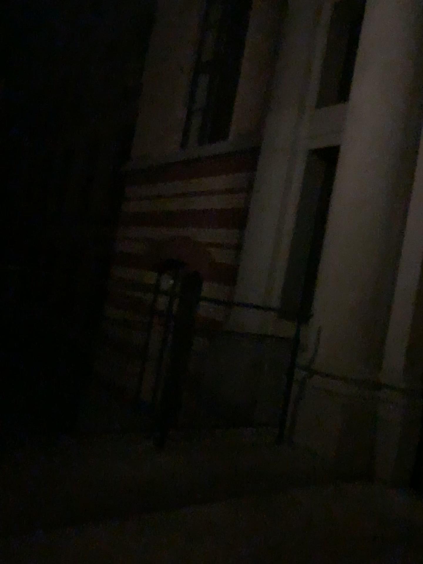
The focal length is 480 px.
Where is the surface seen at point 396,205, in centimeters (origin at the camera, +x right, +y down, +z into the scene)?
(148, -56, 378)

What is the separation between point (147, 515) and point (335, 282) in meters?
2.29

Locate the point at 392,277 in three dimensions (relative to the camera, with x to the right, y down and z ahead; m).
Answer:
(1.47, 0.01, 3.86)

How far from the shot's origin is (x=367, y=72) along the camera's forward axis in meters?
3.89

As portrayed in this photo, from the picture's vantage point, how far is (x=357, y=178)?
382 cm

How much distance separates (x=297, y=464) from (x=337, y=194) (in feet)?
7.02

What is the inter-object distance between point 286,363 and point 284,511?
119 cm

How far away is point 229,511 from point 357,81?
338 cm

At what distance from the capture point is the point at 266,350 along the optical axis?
141 inches

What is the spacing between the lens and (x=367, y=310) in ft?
12.3

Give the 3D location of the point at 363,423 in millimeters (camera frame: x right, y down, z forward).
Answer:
(1160, 1117, 3609)

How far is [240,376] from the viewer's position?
3.44 metres

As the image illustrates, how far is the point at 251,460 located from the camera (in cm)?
317

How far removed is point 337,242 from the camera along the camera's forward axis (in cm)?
390

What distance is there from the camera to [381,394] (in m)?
3.62

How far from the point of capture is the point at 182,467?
2832mm
